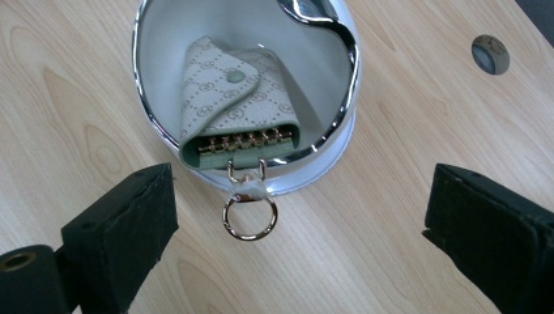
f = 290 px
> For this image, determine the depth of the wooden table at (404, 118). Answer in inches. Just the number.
10.7
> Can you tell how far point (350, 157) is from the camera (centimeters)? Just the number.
25.4
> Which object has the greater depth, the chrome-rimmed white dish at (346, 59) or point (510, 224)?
chrome-rimmed white dish at (346, 59)
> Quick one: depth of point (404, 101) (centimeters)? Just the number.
27.7
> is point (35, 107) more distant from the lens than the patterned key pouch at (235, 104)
yes
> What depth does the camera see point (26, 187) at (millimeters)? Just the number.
201
